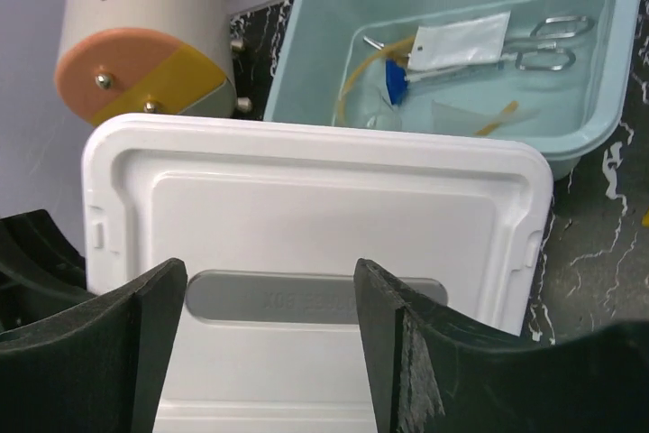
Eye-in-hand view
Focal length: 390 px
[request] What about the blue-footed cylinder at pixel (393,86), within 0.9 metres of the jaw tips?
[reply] yep
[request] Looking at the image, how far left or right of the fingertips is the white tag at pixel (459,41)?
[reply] right by 19.9 centimetres
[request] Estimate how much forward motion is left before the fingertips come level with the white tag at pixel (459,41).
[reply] 33.7 centimetres
